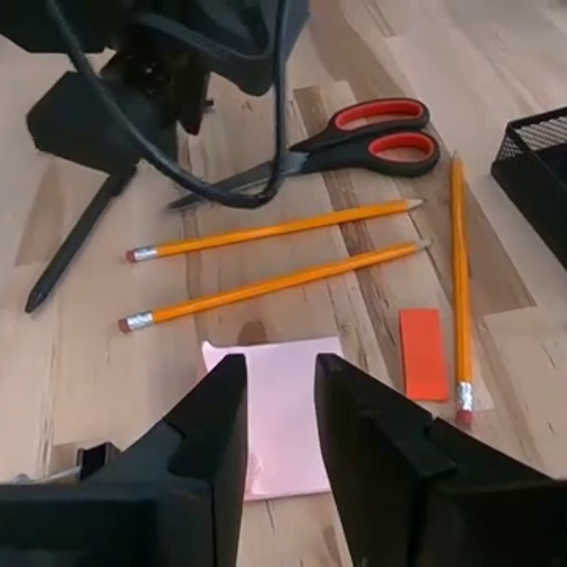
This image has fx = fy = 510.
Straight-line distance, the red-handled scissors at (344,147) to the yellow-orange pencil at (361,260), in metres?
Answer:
0.095m
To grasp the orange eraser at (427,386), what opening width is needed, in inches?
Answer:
0.8in
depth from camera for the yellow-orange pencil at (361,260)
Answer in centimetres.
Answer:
29.7cm
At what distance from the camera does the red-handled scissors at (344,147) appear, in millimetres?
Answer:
349mm
